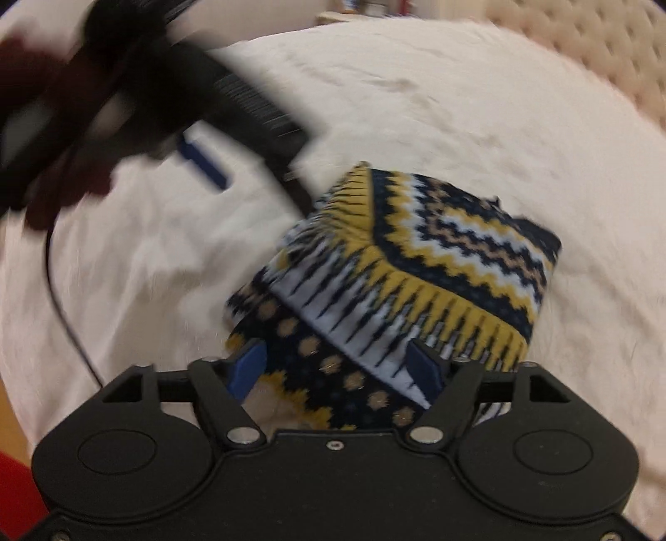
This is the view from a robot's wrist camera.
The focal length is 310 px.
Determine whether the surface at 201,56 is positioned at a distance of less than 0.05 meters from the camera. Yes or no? no
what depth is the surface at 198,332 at 0.22 meters
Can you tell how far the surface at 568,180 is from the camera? 0.40 meters
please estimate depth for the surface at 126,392 0.07 meters
